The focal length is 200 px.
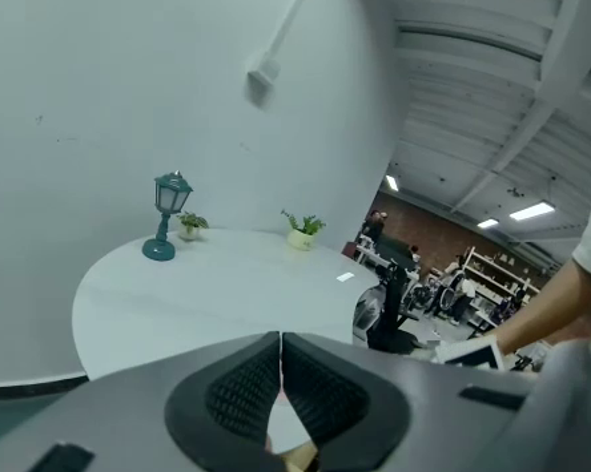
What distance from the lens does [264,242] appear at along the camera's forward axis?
81.8 centimetres

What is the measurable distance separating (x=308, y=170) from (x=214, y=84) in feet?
2.127

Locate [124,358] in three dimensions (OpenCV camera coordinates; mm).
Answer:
(-205, 151, 172)

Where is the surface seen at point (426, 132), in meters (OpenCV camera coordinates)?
(2.006, -1.557, 2.577)

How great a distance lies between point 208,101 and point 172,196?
35.6cm

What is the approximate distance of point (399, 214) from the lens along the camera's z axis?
189.59 inches

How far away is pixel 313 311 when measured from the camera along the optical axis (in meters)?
0.477

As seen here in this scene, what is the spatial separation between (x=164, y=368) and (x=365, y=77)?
157.0cm

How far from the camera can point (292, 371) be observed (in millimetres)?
95

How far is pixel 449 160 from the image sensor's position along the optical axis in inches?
117.11

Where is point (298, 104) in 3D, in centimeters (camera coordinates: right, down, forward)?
(2.2, -57.6, 78.4)

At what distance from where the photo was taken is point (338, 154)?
4.024 ft

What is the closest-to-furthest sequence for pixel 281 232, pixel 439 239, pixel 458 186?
pixel 281 232, pixel 458 186, pixel 439 239

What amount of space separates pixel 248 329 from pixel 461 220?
589.2 centimetres

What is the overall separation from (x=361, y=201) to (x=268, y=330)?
1815 mm

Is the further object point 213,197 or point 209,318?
point 213,197

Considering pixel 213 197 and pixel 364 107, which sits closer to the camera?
pixel 213 197

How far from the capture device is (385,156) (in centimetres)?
197.8

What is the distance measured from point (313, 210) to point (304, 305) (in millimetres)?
868

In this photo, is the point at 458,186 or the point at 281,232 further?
the point at 458,186

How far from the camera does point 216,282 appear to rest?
41.9 cm

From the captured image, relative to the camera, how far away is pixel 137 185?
1.497 feet

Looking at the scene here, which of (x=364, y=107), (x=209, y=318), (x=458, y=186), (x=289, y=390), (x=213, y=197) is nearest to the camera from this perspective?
(x=289, y=390)
